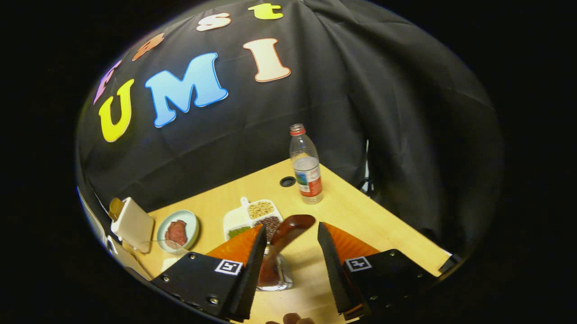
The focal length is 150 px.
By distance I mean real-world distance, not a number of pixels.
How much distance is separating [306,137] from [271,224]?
0.731 feet

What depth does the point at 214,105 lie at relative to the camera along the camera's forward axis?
1.538 ft

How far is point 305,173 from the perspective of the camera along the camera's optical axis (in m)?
0.280

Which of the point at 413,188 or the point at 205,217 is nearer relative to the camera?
the point at 205,217

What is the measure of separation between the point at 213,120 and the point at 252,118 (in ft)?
0.518

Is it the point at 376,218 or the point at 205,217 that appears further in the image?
the point at 205,217

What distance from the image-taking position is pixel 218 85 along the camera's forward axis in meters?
0.443

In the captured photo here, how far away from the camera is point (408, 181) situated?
1.609 feet

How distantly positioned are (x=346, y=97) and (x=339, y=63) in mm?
221

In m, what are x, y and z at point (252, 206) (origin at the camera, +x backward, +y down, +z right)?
(-0.359, 0.125, -0.098)

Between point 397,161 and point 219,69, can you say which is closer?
point 219,69

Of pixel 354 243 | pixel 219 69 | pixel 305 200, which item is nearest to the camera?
pixel 354 243

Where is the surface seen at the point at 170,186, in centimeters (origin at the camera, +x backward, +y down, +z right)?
(-49.3, 11.3, -54.4)

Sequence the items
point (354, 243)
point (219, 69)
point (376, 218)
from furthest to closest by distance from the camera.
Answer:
point (219, 69) → point (376, 218) → point (354, 243)

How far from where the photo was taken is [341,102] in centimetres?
59.9

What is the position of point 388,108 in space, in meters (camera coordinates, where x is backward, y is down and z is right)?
(-0.473, -0.273, 0.426)

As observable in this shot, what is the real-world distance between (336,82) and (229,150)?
0.601 meters

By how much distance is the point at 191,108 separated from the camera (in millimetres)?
434

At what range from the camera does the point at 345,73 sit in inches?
21.43

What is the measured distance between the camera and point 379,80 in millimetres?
445

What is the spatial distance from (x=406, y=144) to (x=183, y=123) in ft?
3.059

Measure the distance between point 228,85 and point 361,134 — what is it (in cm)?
66.7

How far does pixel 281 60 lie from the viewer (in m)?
0.485
